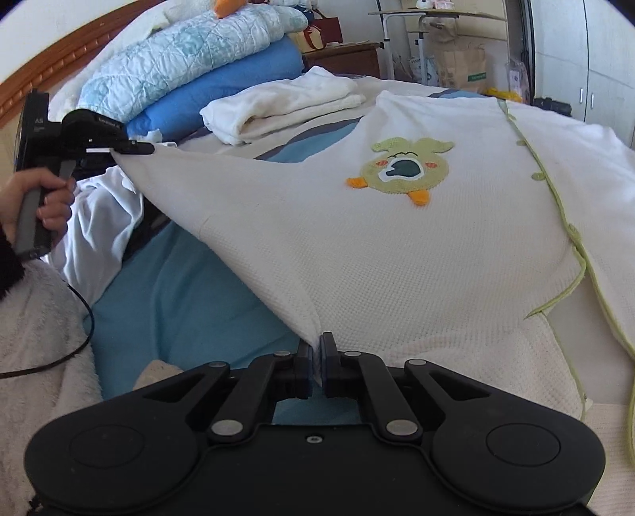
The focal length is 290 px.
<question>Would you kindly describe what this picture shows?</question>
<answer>A black gripper and a second hand-held gripper are holding a cream garment with a green animal face on it over a bed, with folded bedding and furniture behind.</answer>
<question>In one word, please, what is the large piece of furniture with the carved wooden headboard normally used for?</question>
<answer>Sleeping</answer>
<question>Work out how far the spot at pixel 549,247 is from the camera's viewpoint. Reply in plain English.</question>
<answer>It's 0.169 metres away.</answer>
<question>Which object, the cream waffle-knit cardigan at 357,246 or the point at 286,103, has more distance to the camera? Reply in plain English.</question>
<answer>That would be the point at 286,103.</answer>
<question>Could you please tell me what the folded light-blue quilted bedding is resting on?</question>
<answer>It is resting on top of a plain, darker blue folded item.</answer>
